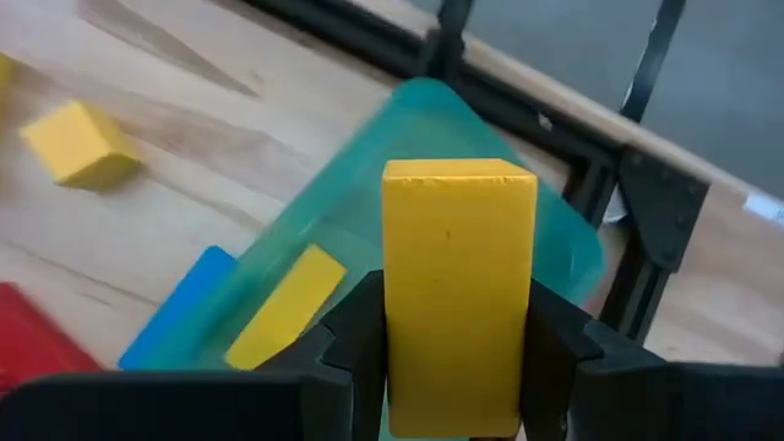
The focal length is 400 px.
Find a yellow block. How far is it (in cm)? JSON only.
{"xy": [458, 201], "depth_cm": 7.6}
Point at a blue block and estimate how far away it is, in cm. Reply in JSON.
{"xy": [213, 267], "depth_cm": 21.0}
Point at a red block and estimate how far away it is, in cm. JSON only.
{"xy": [39, 353], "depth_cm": 19.6}
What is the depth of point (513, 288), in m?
0.079
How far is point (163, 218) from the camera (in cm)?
22.1
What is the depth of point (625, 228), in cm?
24.7
